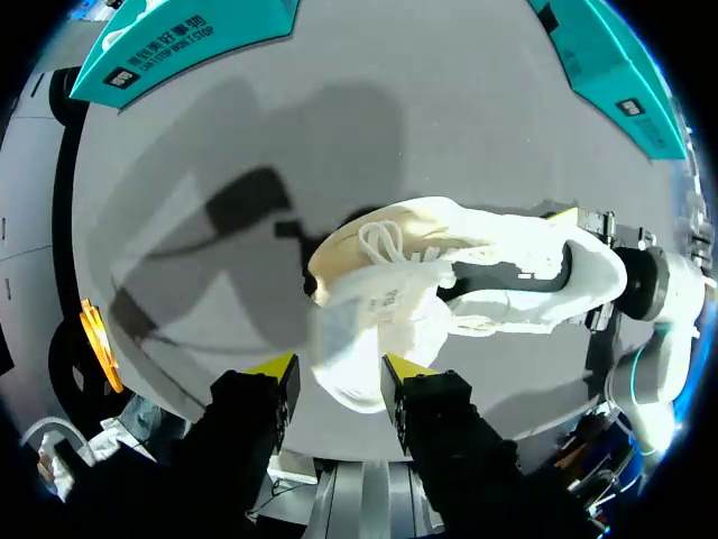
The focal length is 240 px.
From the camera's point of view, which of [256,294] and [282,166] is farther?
[256,294]

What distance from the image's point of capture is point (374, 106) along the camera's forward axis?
194 millimetres

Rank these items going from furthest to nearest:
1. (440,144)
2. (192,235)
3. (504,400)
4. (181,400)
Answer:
(181,400) > (504,400) > (192,235) > (440,144)

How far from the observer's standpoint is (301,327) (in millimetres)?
251

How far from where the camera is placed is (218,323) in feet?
0.853

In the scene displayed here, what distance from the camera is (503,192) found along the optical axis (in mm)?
202

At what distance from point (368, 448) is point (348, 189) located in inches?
14.35

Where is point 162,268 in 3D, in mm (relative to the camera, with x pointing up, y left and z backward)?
(0, 262, -252)

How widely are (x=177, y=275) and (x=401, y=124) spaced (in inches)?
12.52

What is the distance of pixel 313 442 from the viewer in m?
0.297

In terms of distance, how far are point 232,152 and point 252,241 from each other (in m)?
0.104

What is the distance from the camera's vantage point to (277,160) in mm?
213

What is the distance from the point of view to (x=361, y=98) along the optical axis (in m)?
0.192

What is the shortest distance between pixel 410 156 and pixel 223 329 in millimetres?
288

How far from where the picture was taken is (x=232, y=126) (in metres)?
0.206

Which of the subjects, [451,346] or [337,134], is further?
[451,346]

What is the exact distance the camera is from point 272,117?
202mm

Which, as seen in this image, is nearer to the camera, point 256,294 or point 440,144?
point 440,144

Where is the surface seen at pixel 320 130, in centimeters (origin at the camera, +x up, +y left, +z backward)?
(13.5, 3.1, -20.4)

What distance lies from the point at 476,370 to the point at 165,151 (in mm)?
498

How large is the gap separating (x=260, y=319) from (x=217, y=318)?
0.065 meters

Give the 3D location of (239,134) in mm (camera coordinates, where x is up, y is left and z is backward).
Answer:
(147, 122, -208)

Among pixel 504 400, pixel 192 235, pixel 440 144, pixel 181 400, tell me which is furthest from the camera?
pixel 181 400
